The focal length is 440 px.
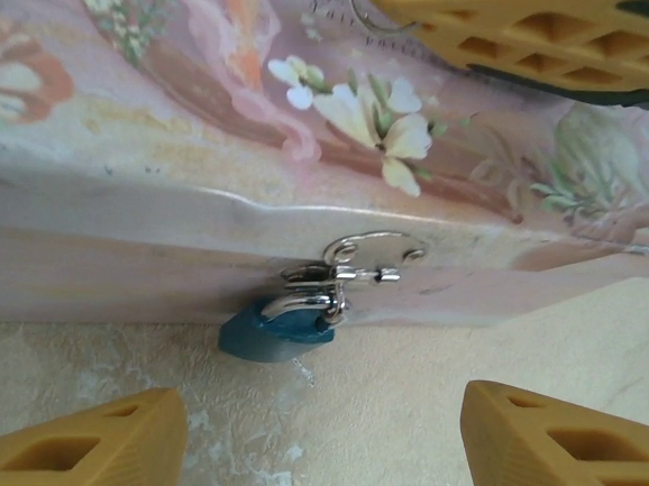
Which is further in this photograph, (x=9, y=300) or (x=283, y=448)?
(x=283, y=448)

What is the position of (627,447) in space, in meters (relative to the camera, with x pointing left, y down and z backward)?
(-0.046, 0.031, -0.066)

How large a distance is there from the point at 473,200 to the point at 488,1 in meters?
0.038

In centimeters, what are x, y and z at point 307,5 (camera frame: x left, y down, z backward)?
(0.4, -5.0, -9.2)

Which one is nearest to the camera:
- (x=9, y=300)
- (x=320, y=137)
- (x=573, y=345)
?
(x=320, y=137)

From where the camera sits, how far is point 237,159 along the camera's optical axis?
0.068 meters

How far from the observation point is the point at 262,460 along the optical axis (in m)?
0.131

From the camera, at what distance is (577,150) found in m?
0.120

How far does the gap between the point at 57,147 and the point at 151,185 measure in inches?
0.48

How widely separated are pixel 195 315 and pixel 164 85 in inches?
3.07

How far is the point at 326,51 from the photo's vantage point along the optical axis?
0.291ft

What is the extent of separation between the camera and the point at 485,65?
0.300 feet

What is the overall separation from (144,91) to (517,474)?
8.3cm

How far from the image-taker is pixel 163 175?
61 millimetres

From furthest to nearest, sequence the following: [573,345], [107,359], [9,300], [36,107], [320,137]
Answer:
[573,345] > [107,359] > [9,300] > [320,137] > [36,107]

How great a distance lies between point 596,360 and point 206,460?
0.197 meters

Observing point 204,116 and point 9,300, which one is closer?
point 204,116

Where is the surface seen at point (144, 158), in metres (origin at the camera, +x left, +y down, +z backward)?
(0.025, -0.012, -0.060)

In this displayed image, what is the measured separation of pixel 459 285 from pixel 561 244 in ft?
0.112

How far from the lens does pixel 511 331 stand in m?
0.202

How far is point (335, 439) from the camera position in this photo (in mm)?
144

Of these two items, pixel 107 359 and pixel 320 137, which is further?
pixel 107 359

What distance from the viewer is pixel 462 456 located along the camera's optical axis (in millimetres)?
163
